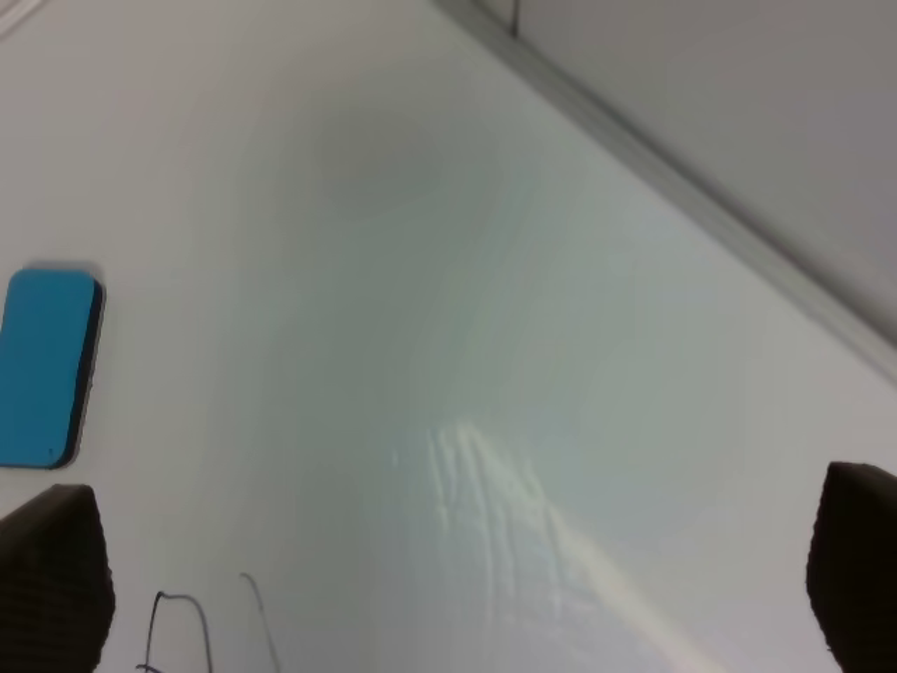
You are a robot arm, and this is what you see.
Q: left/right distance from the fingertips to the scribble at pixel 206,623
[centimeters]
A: It's 11.8 centimeters to the left.
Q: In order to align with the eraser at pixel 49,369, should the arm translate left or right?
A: For the eraser at pixel 49,369, it's left.
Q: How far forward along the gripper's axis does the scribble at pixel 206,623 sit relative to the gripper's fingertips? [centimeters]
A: The scribble at pixel 206,623: 24.8 centimeters.
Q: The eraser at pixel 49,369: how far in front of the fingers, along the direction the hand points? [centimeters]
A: Around 33.9 centimeters forward.
